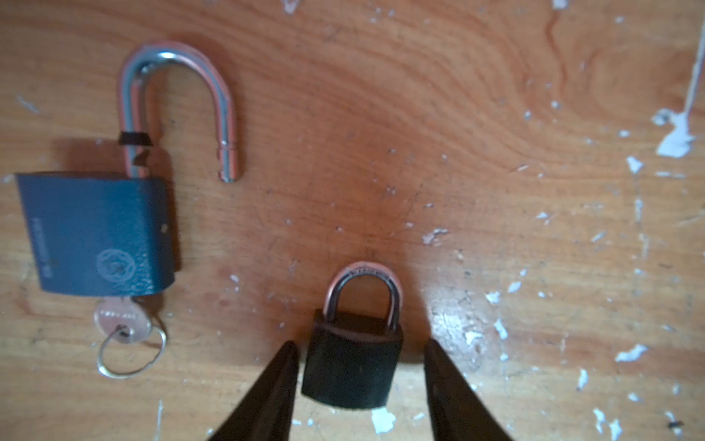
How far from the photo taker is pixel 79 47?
0.248ft

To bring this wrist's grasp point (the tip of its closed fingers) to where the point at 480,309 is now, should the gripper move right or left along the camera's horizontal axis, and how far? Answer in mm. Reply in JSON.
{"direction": "right", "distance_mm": 47}

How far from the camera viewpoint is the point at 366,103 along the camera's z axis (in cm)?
7.9

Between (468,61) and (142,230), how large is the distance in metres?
0.112

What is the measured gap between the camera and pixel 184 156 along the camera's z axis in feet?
0.270

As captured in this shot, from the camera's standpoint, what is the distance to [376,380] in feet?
0.268

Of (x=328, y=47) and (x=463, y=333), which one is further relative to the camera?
(x=463, y=333)

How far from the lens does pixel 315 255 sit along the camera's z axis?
3.51 inches

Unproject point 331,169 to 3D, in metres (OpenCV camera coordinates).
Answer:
(-0.009, -0.013, 0.083)

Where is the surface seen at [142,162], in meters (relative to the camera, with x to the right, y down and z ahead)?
(-0.067, -0.014, 0.076)

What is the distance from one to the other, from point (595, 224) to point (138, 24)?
161 millimetres

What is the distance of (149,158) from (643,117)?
163mm

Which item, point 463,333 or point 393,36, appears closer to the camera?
point 393,36

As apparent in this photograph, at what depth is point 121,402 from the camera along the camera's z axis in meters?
0.102

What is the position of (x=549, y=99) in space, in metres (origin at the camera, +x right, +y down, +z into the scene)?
(0.061, -0.033, 0.079)

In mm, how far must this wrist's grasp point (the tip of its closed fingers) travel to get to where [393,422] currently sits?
37

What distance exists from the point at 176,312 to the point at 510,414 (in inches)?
5.54

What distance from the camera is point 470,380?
0.329 feet

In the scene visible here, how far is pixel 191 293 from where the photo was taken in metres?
0.092

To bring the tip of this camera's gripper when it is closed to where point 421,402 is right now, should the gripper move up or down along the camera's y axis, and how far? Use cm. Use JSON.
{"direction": "down", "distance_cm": 2.3}

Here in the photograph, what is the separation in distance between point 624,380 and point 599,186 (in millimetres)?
78

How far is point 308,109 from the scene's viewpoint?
0.079 metres

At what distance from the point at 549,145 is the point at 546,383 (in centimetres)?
8.9

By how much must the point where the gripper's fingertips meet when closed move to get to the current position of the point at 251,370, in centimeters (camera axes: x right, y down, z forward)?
(-4.2, 0.8, 0.5)
